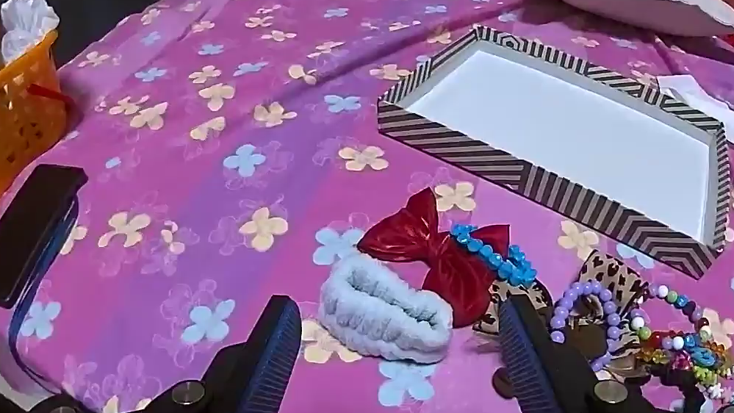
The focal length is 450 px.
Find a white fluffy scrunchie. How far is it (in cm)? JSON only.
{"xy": [369, 306], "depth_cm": 24.7}
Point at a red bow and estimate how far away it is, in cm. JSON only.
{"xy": [459, 277], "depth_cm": 29.8}
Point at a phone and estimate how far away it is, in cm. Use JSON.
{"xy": [42, 214], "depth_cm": 31.7}
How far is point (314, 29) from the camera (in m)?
0.60
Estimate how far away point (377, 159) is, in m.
0.41
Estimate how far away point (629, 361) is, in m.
0.26
